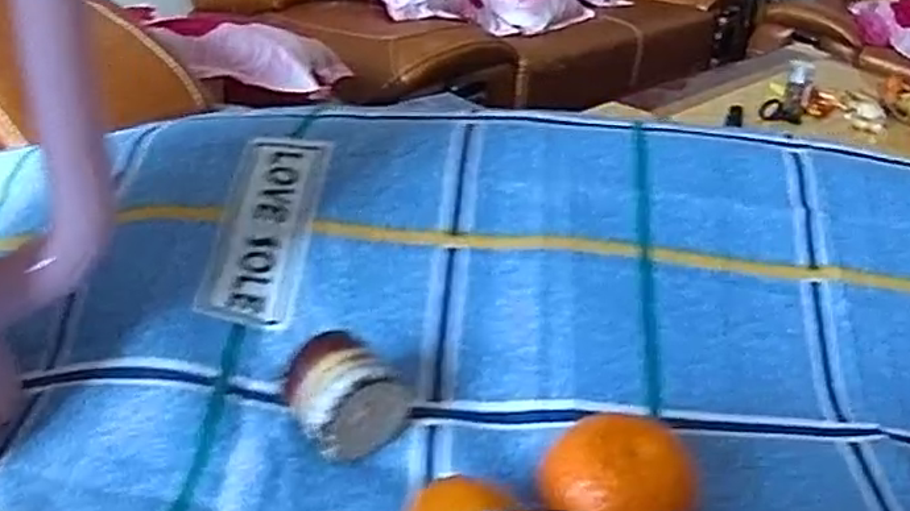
(1) Determine whether the small can at pixel (344, 394) is narrower than 0.9 inches.
Options: No | Yes
Solution: No
